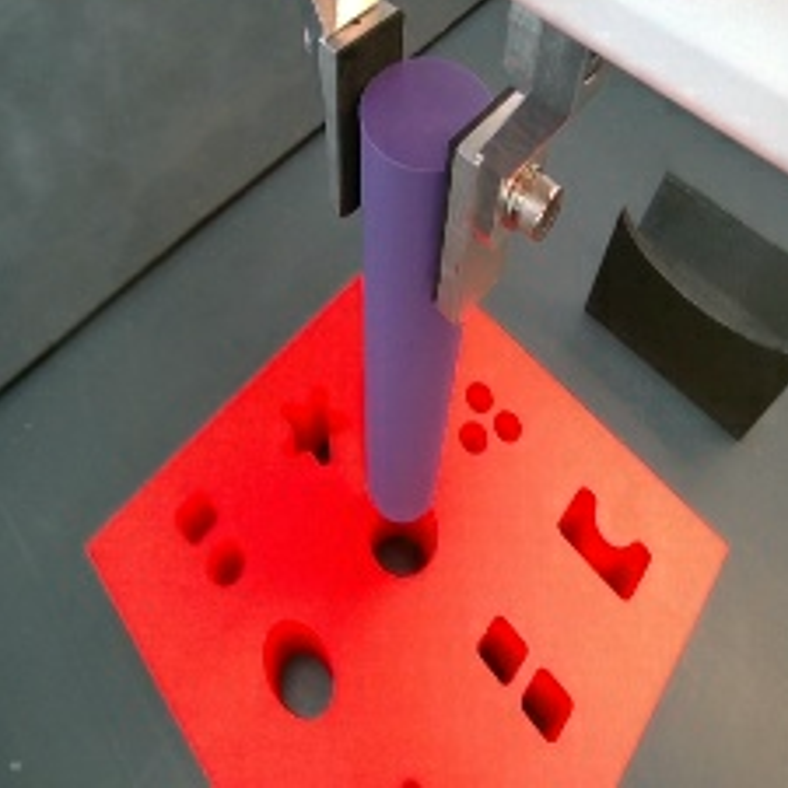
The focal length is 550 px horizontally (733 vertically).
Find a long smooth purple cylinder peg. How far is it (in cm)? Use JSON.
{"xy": [411, 113], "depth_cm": 13.6}
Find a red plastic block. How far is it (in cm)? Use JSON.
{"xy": [548, 600], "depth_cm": 25.8}
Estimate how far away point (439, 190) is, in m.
0.13
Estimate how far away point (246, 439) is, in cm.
29.5
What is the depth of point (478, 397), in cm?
31.7
